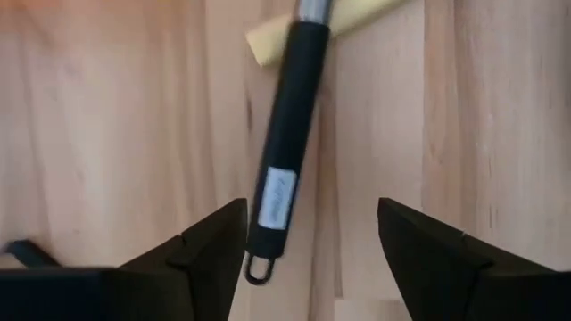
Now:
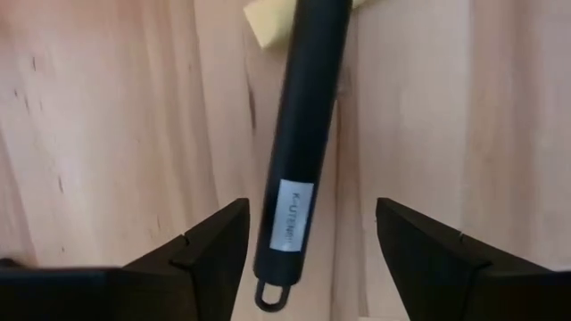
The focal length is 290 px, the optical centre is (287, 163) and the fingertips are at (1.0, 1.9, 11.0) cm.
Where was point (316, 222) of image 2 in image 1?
[298, 205]
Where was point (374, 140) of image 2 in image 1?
[349, 143]
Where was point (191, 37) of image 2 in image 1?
[202, 54]
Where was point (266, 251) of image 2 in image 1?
[255, 228]
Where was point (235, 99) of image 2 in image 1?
[236, 107]
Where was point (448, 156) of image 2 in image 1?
[409, 158]
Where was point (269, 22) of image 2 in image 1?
[266, 46]
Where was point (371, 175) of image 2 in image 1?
[347, 172]
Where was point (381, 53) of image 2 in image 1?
[354, 75]
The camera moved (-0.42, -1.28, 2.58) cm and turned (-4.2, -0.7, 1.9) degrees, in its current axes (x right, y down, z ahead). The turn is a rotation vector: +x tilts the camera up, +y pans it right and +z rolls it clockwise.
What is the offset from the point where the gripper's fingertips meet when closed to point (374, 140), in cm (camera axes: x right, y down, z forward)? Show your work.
Same point in image 1: (349, 143)
Lens distortion: small
Without the rotation = (349, 143) rotated by (4.2, 0.7, -1.9) degrees = (352, 119)
Disparity in x = 352 - 374 = -22 px
Pixels from centre = 352 - 287 = 65 px
Depth = (focal length · move right - pixels from centre · move ahead) / disparity = (290 · (-0.42) - 65 · 2.58) / (-22) = (-121.8 - 167.7) / (-22) = -289.5 / (-22) = 13.2 cm
Right of the camera = (x - centre x) · depth / focal length = (374 - 287) · 13.2 / 290 = 4.0 cm
Down from the camera = (y - centre y) · depth / focal length = (140 - 163) · 13.2 / 290 = -1.0 cm
Offset = (right, down, depth) - fingertips = (4.0, -1.0, 13.2) - (1.0, 1.9, 11.0) = (3.0, -2.9, 2.2) cm
If I closed now, would that point be between the fingertips? no
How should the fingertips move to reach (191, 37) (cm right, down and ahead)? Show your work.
Same point in image 1: (202, 54)
Lens distortion: small
Without the rotation = (202, 54) rotated by (4.2, 0.7, -1.9) degrees = (199, 32)
Disparity in x = 199 - 191 = 8 px, too small to triangulate
Depth ≈ 13.0 cm
Right of the camera = (x - centre x) · depth / focal length = (191 - 287) · 13.0 / 290 = -4.3 cm
Down from the camera = (y - centre y) · depth / focal length = (37 - 163) · 13.0 / 290 = -5.6 cm
Offset = (right, down, depth) - fingertips = (-4.3, -5.6, 13.0) - (1.0, 1.9, 11.0) = (-5.3, -7.5, 2.0) cm
If I closed now, would that point be between the fingertips? no
